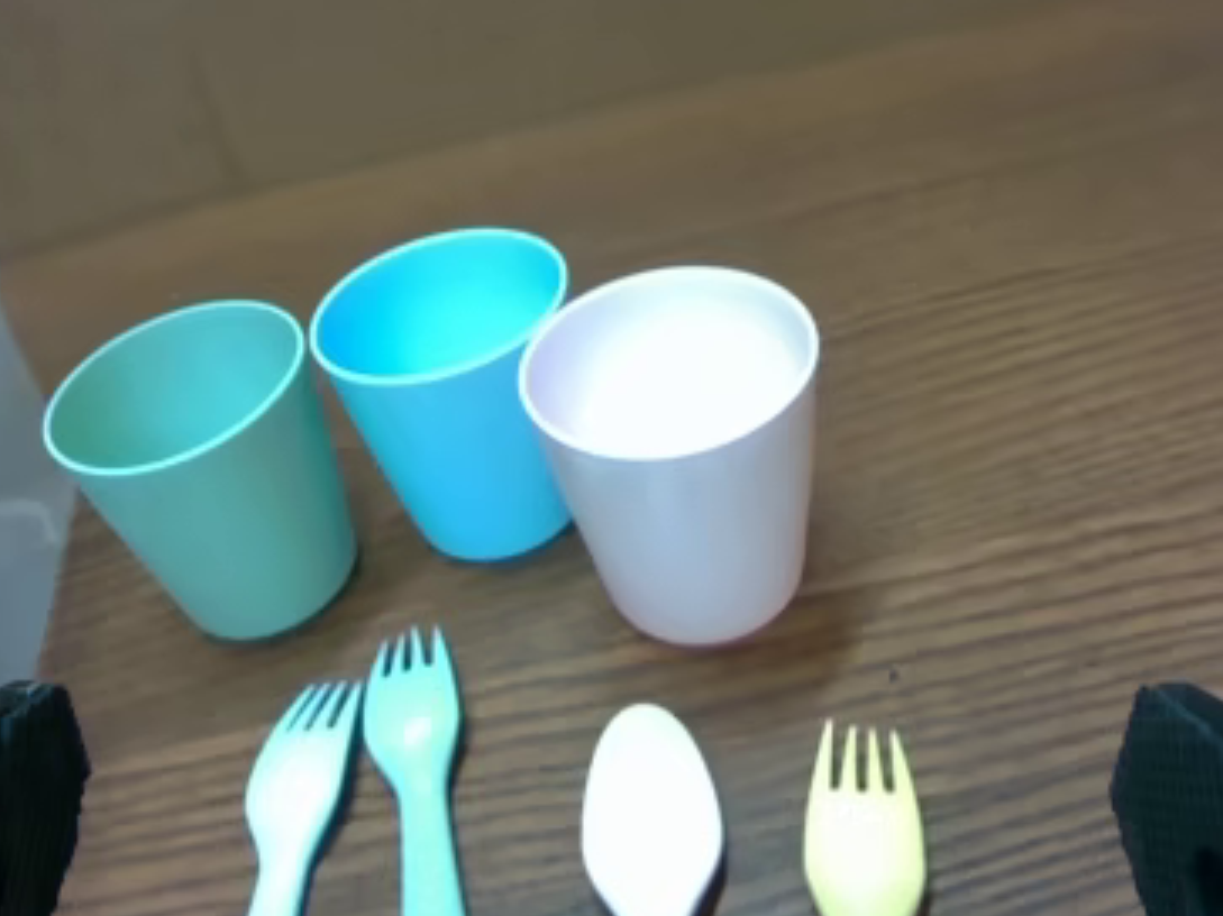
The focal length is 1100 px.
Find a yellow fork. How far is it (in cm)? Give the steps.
Location: (867, 863)
Endpoints: (806, 840), (921, 840)
Span in pixels = 921 - 806 = 115 px
Physical span ~ 2.5 cm
Distance from the camera = focal length * physical span / span in pixels = 1100 * 2.5 / 115 = 23.9 cm
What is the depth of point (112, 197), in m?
0.603
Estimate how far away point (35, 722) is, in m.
0.089
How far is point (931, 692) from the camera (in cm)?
27.8
